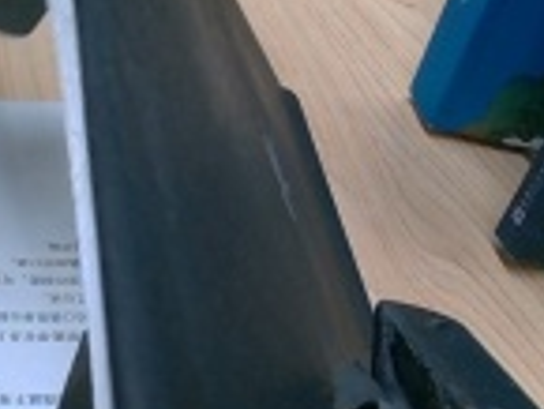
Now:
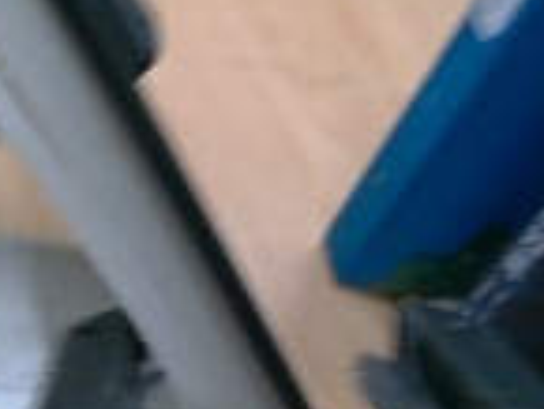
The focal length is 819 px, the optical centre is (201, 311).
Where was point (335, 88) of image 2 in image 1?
out of view
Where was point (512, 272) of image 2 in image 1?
out of view
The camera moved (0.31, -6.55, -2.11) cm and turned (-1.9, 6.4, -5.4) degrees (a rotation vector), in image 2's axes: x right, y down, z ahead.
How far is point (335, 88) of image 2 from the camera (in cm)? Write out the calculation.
Match in image 1: out of view, so can't triangulate
Depth ≈ 45.8 cm
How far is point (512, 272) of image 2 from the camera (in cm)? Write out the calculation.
Match in image 1: out of view, so can't triangulate
Depth ≈ 25.9 cm
